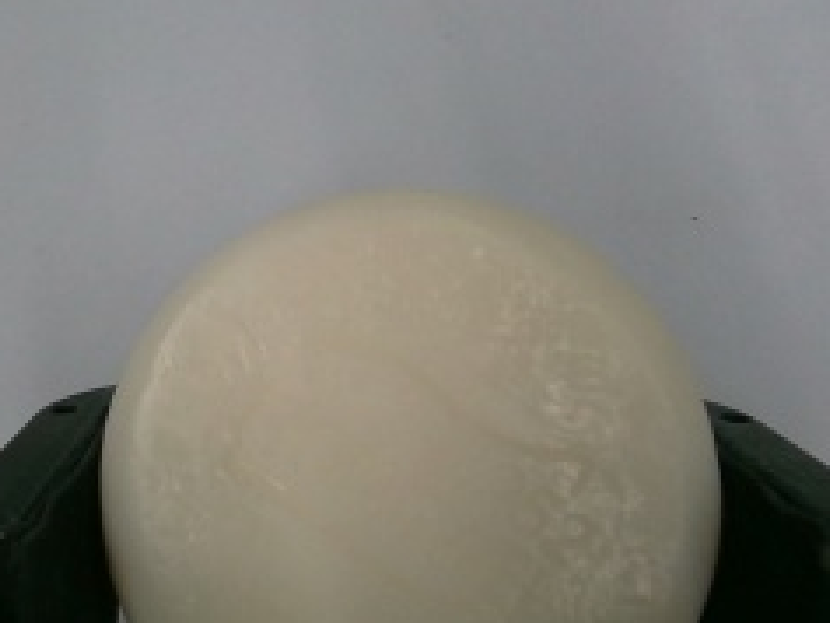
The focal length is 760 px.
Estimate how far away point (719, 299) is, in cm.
11.6
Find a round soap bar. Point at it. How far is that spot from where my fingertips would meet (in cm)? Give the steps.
Where the fingertips would meet: at (370, 422), depth ≈ 11.2 cm
Round soap bar: at (411, 474), depth ≈ 6.3 cm
Forward = object depth - fingertip depth = 6.3 - 11.2 = -4.9 cm
Right of the fingertips ≈ -0.1 cm
Down from the fingertips ≈ 0.1 cm
Total distance = √(forward² + right² + down²) = √((-4.9)² + (-0.1)² + 0.1²) = 4.9 cm
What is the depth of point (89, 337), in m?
0.113
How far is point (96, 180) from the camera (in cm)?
11.8
